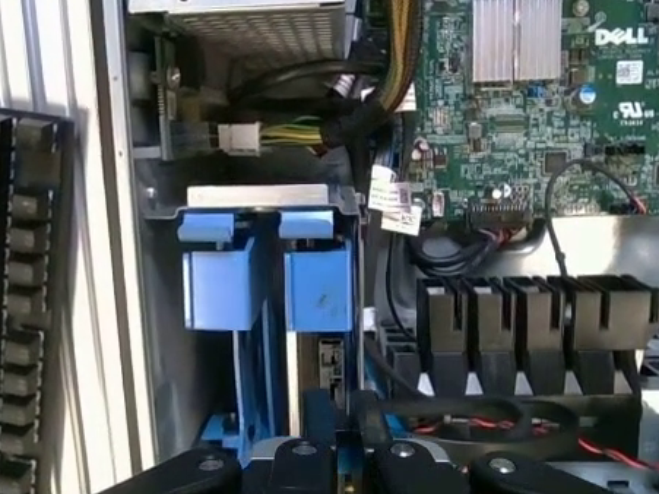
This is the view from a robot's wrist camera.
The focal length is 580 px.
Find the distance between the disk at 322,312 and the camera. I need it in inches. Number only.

7.3

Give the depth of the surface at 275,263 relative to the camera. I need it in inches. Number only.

8.6

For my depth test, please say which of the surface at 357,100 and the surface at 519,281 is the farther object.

surface at 357,100

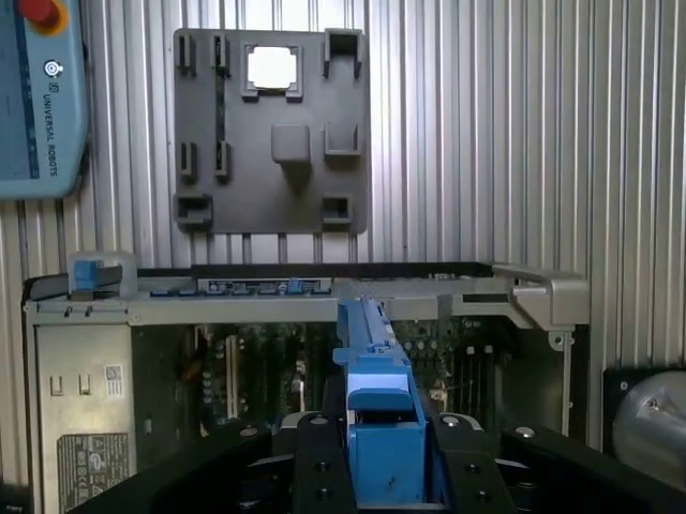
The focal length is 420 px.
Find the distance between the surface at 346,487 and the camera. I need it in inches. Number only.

3.0

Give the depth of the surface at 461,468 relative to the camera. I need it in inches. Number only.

3.3

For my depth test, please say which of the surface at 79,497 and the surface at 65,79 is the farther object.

surface at 65,79

